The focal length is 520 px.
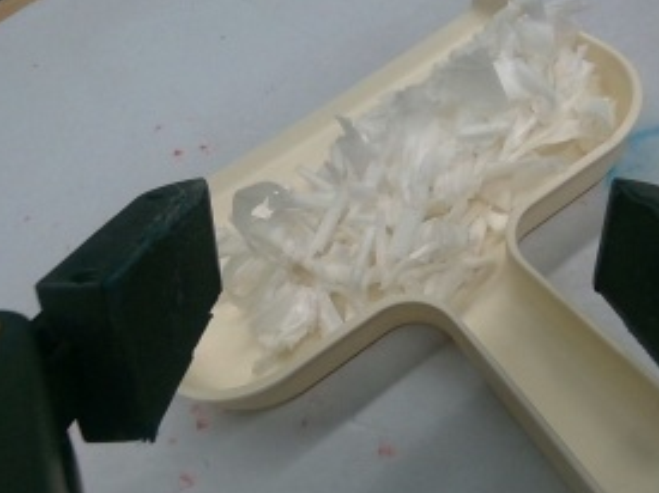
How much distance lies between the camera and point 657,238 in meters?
0.082

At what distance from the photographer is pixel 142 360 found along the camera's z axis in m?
0.080

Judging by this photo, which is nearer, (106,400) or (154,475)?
(106,400)

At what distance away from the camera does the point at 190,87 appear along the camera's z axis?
258mm

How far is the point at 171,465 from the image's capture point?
155mm

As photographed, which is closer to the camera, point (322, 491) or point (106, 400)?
point (106, 400)

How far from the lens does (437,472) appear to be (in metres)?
0.130

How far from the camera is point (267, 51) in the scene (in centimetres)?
25.4

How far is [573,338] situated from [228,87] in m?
0.188

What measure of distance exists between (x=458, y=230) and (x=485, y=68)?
0.051 meters

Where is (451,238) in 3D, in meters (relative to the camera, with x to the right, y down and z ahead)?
(0.038, -0.003, 0.157)

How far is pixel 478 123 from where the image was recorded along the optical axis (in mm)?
159

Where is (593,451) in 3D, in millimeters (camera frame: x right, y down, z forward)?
(64, 50, 120)

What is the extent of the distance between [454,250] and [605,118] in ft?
0.204

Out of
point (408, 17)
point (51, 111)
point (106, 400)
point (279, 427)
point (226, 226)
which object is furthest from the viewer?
point (51, 111)

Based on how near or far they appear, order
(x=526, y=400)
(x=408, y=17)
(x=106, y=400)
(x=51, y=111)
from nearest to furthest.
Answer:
1. (x=106, y=400)
2. (x=526, y=400)
3. (x=408, y=17)
4. (x=51, y=111)

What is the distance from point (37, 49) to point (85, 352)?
1.052 feet

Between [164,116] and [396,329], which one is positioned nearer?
[396,329]

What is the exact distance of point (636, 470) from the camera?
0.379 ft

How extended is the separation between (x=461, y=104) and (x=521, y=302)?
0.209 feet

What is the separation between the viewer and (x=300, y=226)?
0.539 feet

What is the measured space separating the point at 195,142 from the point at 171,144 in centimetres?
1.2

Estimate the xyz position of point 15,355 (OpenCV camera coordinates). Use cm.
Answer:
(-3.9, 1.4, 6.9)
